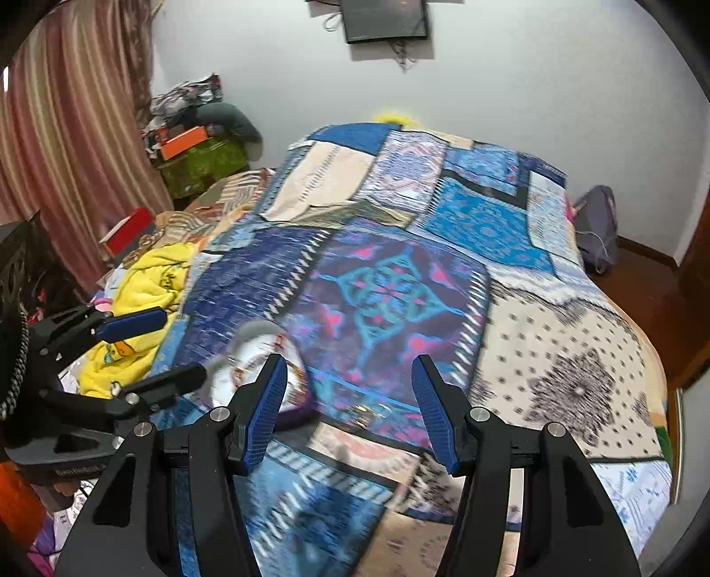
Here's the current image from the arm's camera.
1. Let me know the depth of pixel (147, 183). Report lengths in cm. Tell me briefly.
Somewhere near 136.6 cm.
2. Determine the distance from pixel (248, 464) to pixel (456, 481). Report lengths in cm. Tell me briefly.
18.5 cm
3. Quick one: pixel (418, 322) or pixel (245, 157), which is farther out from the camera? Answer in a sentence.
My answer is pixel (245, 157).
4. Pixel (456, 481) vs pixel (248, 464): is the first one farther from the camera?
yep
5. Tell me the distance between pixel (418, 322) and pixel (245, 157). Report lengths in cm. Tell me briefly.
182.7 cm or so.
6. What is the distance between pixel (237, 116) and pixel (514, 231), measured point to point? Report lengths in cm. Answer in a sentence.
My estimate is 159.0 cm.
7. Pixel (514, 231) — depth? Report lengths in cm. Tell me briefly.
Roughly 48.2 cm.
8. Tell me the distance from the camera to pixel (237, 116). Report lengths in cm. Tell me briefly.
Estimated at 130.0 cm.
